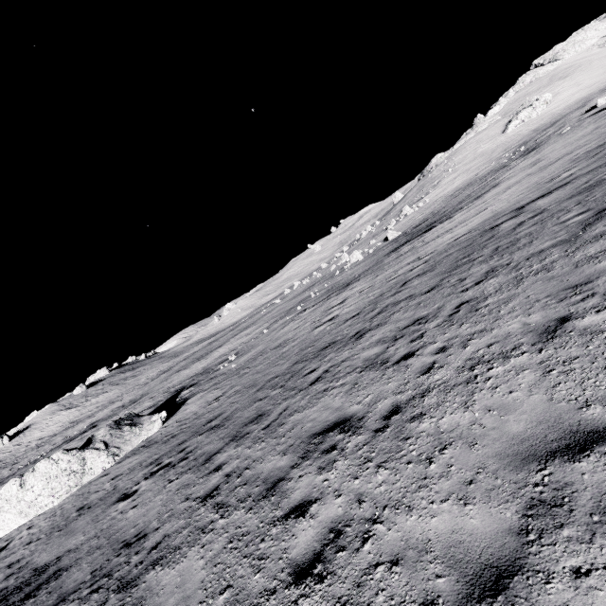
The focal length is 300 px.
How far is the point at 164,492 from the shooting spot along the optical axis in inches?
351

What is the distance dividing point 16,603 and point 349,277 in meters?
26.3

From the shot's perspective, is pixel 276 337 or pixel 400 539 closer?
pixel 400 539

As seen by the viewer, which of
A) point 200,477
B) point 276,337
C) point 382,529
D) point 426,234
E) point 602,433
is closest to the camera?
point 602,433

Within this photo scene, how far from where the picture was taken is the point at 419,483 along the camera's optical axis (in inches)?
159

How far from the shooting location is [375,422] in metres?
5.81

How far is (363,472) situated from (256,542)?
2049mm

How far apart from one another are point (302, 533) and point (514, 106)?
101079 millimetres

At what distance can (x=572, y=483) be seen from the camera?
302cm

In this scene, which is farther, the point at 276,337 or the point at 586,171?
the point at 276,337

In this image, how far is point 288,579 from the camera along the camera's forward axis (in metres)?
3.92

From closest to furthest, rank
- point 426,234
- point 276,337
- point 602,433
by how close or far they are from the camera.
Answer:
point 602,433 < point 276,337 < point 426,234

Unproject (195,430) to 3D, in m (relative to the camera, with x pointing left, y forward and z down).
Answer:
(4.69, 13.22, 5.56)

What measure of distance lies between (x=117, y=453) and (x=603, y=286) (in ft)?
68.6

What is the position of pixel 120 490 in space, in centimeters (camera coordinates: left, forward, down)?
(692, 1150, 713)

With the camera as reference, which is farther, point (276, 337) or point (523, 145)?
point (523, 145)

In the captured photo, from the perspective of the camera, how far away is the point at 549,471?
3246 millimetres

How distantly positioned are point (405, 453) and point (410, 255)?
17.5 meters

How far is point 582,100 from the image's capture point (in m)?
47.7

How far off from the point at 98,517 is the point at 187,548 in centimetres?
696

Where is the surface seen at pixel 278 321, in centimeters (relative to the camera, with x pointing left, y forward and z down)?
(248, 3109, 189)

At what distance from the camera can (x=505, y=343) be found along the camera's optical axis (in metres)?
5.62

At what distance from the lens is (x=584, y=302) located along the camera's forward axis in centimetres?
531
